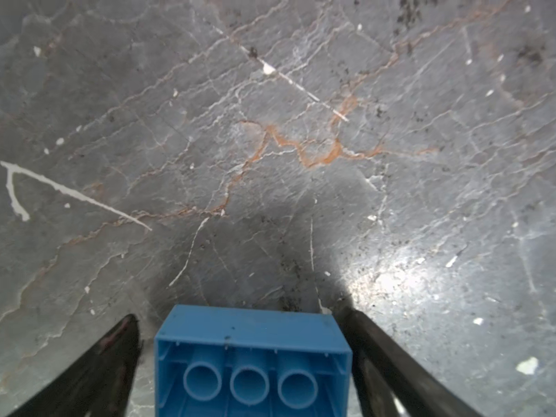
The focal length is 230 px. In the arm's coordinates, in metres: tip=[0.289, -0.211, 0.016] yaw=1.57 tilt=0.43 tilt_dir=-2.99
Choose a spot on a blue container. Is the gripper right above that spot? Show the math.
Blue container: at (243, 362)
Where the gripper would land: (242, 332)
Gap right in the picture ≈ 0.001 m
Gap up in the picture ≈ -0.001 m
Picture right, in the arm's axes = (cos(yaw), sin(yaw)) = (cos(1.57), sin(1.57)) = (0.001, 1.000)
Picture up, in the arm's axes = (-sin(yaw), cos(yaw)) = (-1.000, 0.001)
Move = gap right × picture right + gap up × picture up = 0.001 × (0.001, 1.000) + (-0.001) × (-1.000, 0.001) = (0.001, 0.001) m
Goal = tip + move = (0.289, -0.211) + (0.001, 0.001) = (0.290, -0.210) m
Distance to move = √(0.001² + 0.001²) = 0.001 m
Lined up (within 0.02 m)? 0.001 < 0.02, so yes
